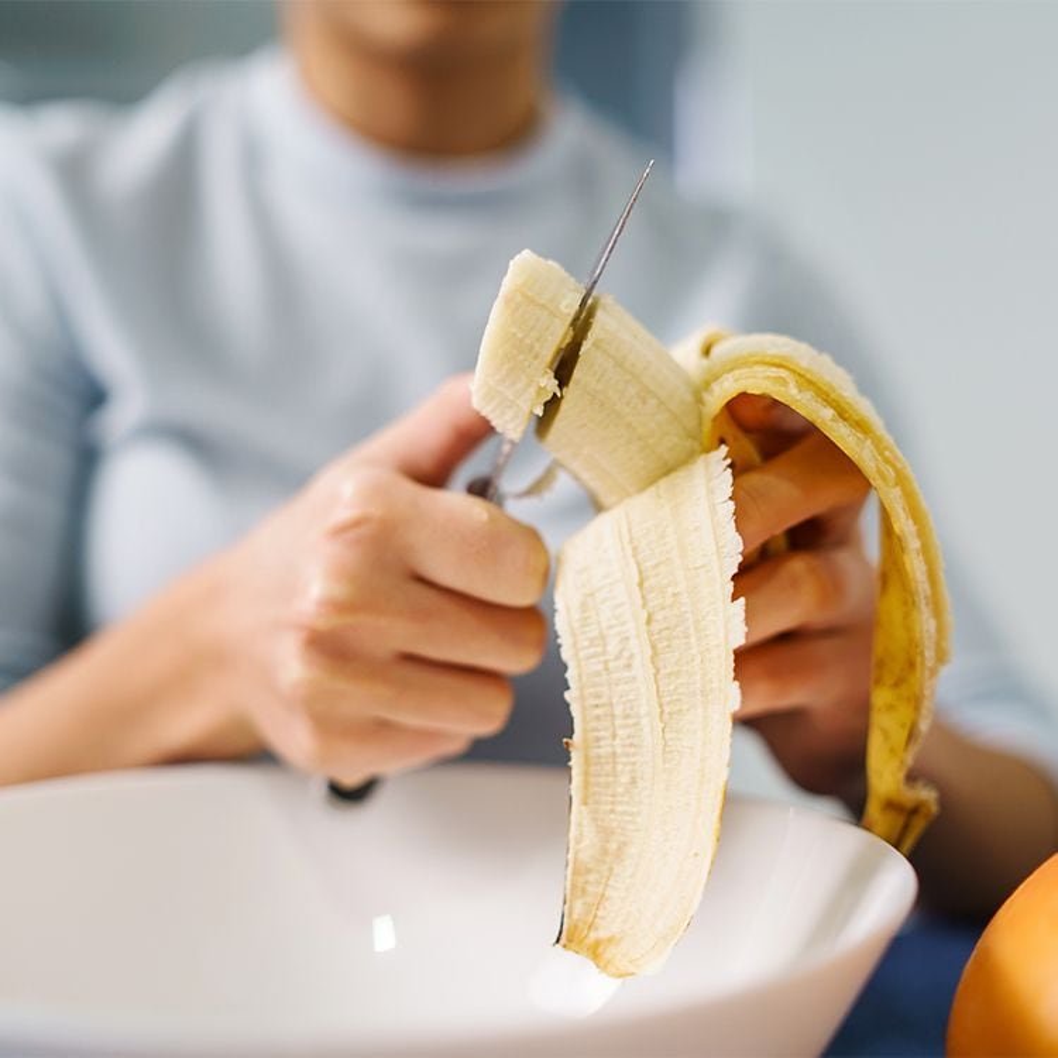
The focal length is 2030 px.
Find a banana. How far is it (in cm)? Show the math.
Position in the image: (683, 590)
Opposite edges: (615, 302), (660, 962)
Span in the image = √((660 − 615)² + (962 − 302)²) = 662 px
Physical span ≈ 16.0 cm
Depth = focal length × physical span / span in the image = 2030 × 16.0 / 662 = 49.1 cm
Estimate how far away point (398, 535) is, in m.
0.552
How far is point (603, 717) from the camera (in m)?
0.491
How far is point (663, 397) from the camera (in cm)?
51.2
